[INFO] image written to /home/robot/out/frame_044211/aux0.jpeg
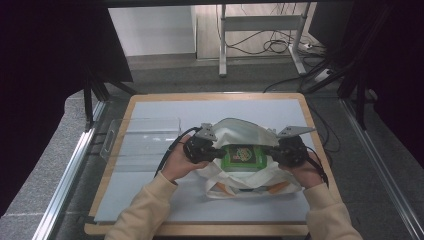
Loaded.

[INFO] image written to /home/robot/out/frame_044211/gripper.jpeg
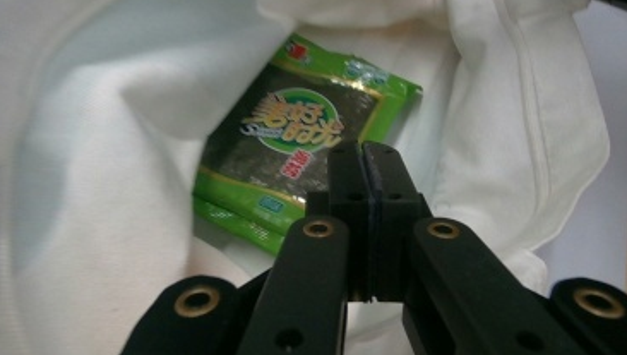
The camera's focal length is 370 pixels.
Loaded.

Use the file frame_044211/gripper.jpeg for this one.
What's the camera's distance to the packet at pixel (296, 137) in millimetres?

The packet at pixel (296, 137) has a depth from the camera of 219 mm.

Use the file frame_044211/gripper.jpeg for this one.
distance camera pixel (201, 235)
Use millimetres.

The distance between the camera and pixel (201, 235) comes out to 205 mm.

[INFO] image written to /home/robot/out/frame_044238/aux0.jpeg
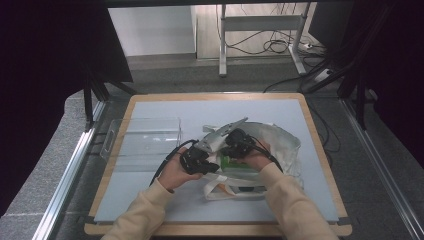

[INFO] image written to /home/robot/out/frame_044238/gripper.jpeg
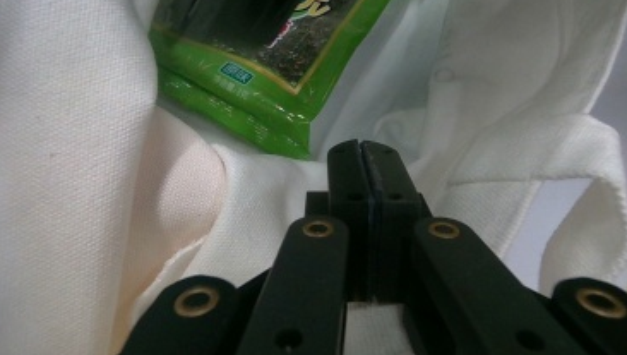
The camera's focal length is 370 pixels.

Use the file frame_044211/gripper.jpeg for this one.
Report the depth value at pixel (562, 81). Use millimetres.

Seen from the camera, pixel (562, 81) lies at a depth of 180 mm.

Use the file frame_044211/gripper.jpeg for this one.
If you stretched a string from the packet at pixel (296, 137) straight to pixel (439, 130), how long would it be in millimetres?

The Euclidean distance from the packet at pixel (296, 137) to pixel (439, 130) measures 95 mm.

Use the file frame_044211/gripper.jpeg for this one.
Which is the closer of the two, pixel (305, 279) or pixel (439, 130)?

When pixel (305, 279) and pixel (439, 130) are compared by distance to the camera, the closer is pixel (305, 279).

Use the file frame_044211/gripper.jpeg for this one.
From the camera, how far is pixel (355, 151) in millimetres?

Looking through the camera, pixel (355, 151) is about 120 mm away.

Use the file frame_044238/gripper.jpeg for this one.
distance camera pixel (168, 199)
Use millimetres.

The camera is separated from pixel (168, 199) by 114 mm.

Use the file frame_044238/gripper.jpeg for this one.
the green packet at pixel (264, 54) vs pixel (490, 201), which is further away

Of the green packet at pixel (264, 54) and pixel (490, 201), the one sitting further away is the green packet at pixel (264, 54).

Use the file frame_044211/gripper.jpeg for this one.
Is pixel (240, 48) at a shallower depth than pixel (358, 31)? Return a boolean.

true

